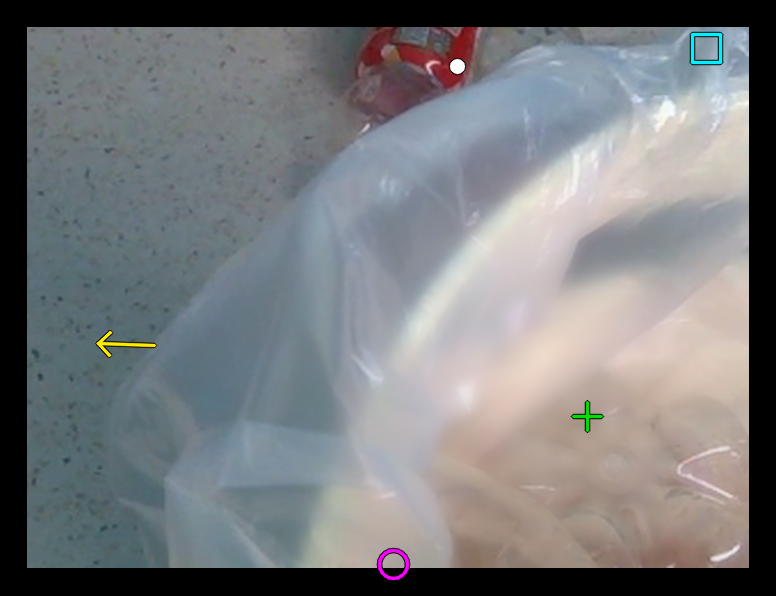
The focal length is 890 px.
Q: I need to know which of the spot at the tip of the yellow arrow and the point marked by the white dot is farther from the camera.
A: the point marked by the white dot
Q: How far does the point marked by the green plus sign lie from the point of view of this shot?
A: 0.205 m
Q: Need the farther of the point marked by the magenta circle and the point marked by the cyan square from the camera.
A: the point marked by the cyan square
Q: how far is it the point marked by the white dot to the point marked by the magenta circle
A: 0.436 m
